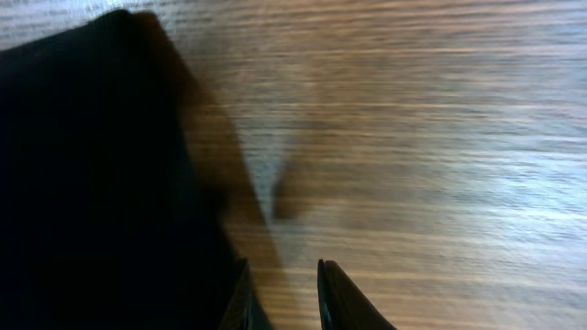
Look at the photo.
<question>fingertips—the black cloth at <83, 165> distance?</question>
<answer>7.7 cm away.</answer>
